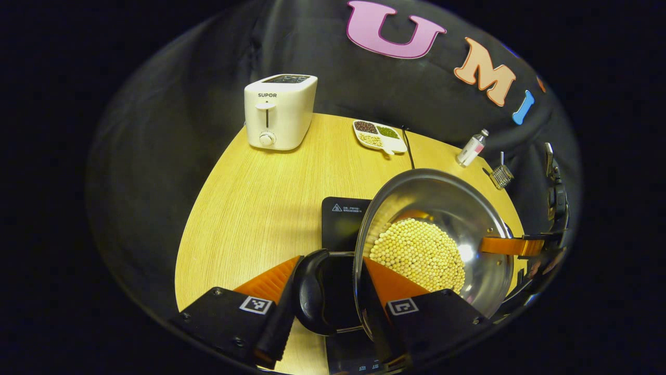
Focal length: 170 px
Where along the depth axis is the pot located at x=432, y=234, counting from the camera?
20.3 centimeters
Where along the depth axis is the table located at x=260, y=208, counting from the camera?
27.0 centimeters
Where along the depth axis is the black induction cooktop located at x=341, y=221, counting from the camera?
22.6 centimeters
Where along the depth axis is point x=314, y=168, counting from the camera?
35.1 centimeters
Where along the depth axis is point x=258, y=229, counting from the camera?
24.5 centimeters
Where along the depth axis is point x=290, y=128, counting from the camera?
30.6 centimeters
